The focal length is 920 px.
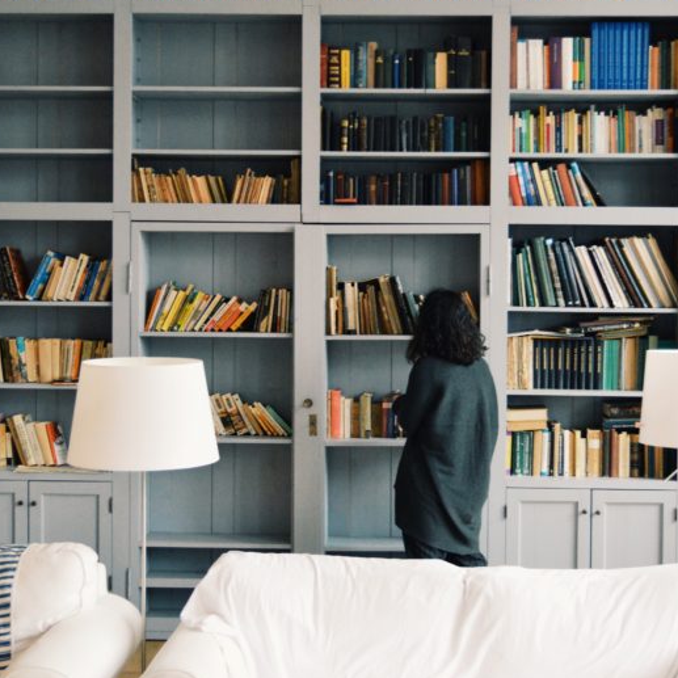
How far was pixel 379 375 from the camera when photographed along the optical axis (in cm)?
454

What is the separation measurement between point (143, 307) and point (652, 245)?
93.6 inches

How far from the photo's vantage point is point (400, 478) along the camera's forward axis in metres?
3.49

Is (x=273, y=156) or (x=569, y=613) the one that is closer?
(x=569, y=613)

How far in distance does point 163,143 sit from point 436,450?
7.04 ft

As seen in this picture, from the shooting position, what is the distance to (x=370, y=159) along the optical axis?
439 centimetres

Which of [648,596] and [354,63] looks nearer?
[648,596]

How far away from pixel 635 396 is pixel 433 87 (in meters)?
1.72

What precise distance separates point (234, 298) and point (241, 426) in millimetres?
608

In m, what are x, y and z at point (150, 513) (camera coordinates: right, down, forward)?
(-0.92, 0.85, 4.55)

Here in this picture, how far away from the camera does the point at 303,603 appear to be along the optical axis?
271 centimetres

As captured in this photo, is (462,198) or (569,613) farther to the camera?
(462,198)

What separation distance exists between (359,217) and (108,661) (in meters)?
2.31

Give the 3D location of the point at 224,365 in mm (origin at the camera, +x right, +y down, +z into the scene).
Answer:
(-563, 129, 4582)

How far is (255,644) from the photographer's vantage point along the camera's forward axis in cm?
267

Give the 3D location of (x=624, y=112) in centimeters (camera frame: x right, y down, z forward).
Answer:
(132, -105, 422)

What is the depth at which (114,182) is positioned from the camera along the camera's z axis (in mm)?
4238

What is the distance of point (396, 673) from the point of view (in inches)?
104

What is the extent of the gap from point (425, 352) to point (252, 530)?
162 centimetres

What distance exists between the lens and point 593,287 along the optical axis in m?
4.23

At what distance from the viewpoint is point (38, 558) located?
2.83 metres
